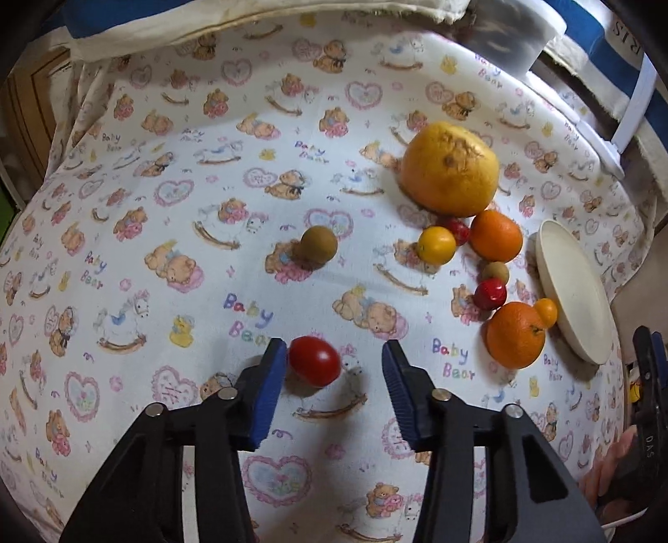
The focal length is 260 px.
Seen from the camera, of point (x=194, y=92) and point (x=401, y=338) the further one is point (x=194, y=92).
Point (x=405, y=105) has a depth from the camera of 20 centimetres.
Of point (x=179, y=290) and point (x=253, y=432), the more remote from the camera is point (x=179, y=290).
